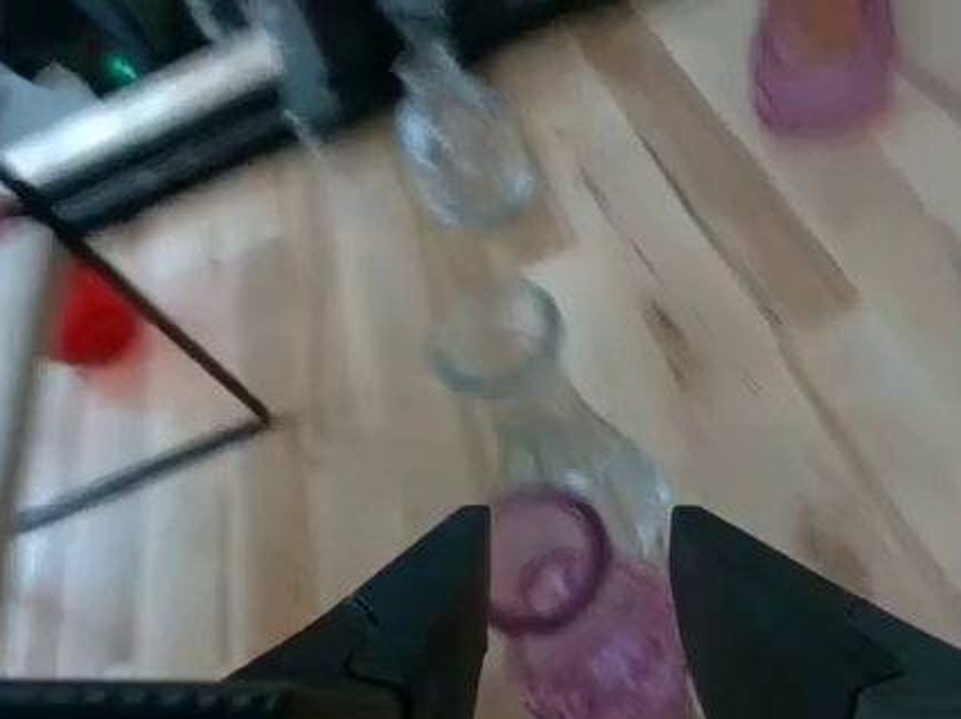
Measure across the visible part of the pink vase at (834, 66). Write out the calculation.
Real size: about 6.6 cm
Endpoints: (752, 66), (892, 66)
Size in the image = 892 - 752 = 140 px
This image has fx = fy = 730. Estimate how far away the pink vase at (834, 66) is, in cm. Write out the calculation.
Distance from the camera = focal length * real size / size in the image = 730 * 6.6 / 140 = 34.4 cm
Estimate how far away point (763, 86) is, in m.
0.37
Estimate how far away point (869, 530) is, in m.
0.26
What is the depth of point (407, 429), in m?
0.35
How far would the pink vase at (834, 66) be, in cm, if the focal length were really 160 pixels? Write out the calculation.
Distance from the camera = focal length * real size / size in the image = 160 * 6.6 / 140 = 7.5 cm
